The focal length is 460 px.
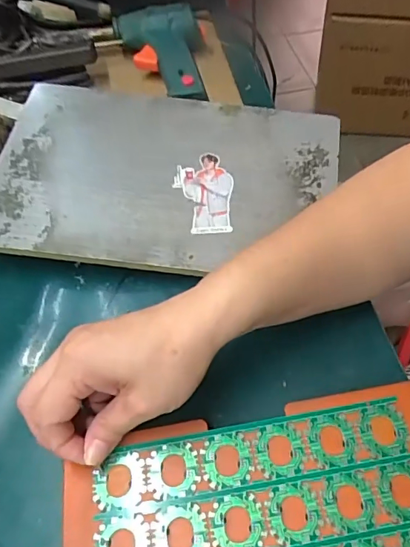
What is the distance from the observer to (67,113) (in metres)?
0.476

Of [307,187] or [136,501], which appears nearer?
[136,501]

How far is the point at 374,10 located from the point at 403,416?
1.329 m

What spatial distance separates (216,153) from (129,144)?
8.0 centimetres

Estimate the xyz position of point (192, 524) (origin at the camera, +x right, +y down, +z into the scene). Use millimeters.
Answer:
(-8, 148, 249)

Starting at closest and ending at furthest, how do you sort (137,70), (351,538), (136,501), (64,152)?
(351,538) < (136,501) < (64,152) < (137,70)

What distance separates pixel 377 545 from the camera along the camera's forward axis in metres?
0.229

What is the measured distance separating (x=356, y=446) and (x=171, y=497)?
0.119 meters

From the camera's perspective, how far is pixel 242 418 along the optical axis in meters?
0.305

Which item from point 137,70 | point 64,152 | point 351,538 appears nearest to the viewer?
point 351,538

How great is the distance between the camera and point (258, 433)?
28.0 centimetres

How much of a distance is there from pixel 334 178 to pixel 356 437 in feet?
0.794

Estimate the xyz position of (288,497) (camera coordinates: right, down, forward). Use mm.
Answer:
(50, 135, 252)

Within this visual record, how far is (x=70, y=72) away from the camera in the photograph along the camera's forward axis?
0.536 m

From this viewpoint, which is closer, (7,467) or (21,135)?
(7,467)

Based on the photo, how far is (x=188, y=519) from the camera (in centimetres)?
25.1

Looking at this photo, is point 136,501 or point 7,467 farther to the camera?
point 7,467

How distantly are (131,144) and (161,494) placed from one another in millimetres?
315

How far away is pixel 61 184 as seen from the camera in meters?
0.425

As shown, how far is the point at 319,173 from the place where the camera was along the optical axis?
0.425m

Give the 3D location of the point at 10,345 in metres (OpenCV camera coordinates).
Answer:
(-0.146, 0.057, 0.359)

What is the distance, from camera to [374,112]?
1528 millimetres

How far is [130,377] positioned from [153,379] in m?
0.012
